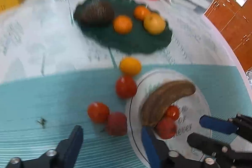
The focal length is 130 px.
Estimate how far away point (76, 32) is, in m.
0.24
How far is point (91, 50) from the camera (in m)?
0.23
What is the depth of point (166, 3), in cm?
42.3
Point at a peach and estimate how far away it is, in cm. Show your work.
Pixel: (116, 123)
Endpoints: (116, 111), (116, 136)
Span in pixels = 136 - 111 = 25 px
True span: about 3.2 cm
Depth = focal length * true span / span in pixels = 130 * 3.2 / 25 = 16.6 cm
